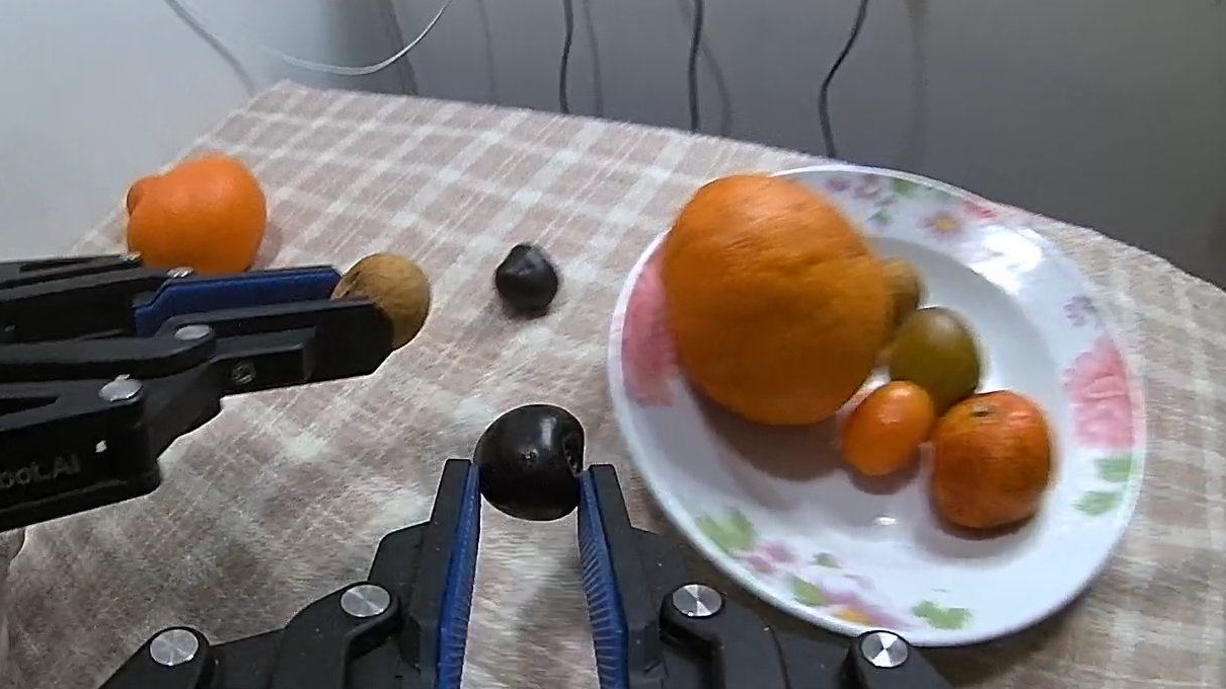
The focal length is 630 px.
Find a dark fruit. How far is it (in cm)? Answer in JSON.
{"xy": [530, 454], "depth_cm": 11.9}
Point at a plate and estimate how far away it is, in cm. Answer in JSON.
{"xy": [851, 554], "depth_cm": 13.8}
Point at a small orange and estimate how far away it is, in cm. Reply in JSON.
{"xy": [891, 422], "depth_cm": 15.0}
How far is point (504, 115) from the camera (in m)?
0.355
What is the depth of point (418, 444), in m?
0.208
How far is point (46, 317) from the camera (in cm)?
12.9
